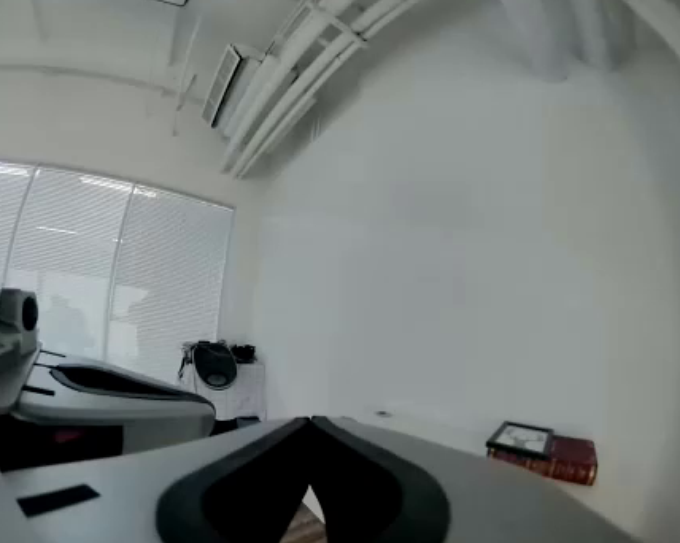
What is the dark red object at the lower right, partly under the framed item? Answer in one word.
Book
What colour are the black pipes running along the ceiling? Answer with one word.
White
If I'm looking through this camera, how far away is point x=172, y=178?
~2.14m
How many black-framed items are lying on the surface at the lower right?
Just one
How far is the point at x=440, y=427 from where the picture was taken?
~0.70m
